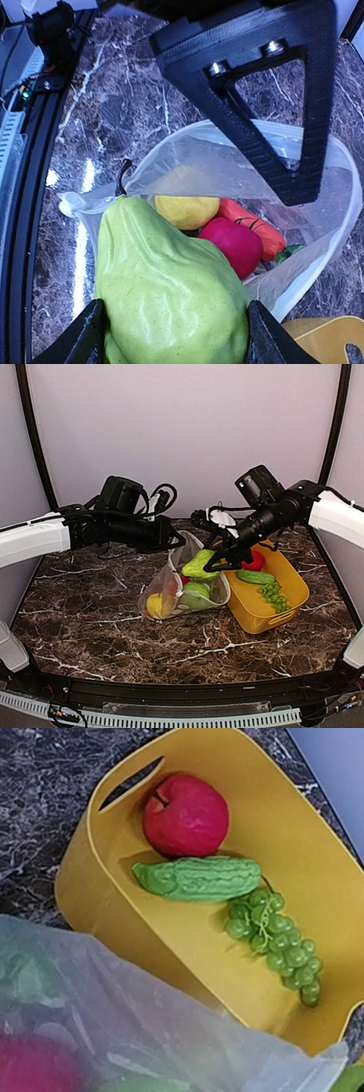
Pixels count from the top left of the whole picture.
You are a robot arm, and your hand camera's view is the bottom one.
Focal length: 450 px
The red apple at (186, 814) and the cucumber at (196, 877) sit about 0.055 metres from each other.
Side to side, the width of the cucumber at (196, 877) is about 0.038 metres.
The camera is separated from the red apple at (186, 814) by 0.373 metres.
The estimated depth of the cucumber at (196, 877) from the camera is 0.389 metres.
